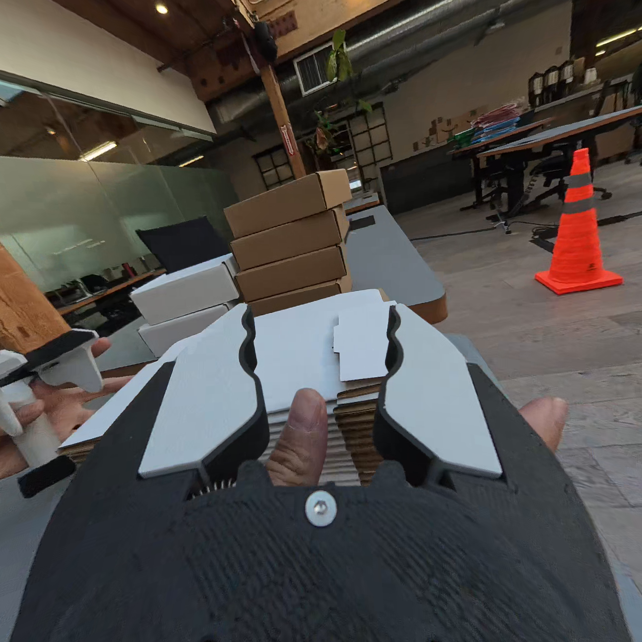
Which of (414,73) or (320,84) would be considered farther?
(414,73)

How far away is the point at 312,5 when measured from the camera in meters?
3.76

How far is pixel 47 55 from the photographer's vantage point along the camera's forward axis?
2.32 m

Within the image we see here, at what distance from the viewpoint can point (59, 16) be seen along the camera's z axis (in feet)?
8.20

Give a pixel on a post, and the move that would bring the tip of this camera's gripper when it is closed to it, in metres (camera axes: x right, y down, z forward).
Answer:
(278,100), offset (-0.684, -3.526, 4.177)

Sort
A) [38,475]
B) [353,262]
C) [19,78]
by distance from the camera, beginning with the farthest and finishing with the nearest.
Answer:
1. [19,78]
2. [353,262]
3. [38,475]

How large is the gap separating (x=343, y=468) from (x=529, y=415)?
0.11 meters

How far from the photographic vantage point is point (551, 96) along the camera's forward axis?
15.923 ft

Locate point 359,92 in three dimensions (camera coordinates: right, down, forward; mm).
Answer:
(708, -4185, 4939)

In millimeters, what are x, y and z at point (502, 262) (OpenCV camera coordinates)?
(1475, -474, 2190)

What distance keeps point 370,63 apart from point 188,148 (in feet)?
10.83

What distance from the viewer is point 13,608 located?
7.11 inches

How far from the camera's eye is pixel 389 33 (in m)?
4.02

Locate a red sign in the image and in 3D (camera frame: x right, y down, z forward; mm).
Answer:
(287, 139), at (-572, -3060, 4536)

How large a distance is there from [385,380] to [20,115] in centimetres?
351.1

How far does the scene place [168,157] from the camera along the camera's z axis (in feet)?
11.86

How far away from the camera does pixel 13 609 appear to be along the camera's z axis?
7.09 inches

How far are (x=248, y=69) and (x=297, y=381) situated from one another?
5.74m

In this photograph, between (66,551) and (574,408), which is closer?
(66,551)
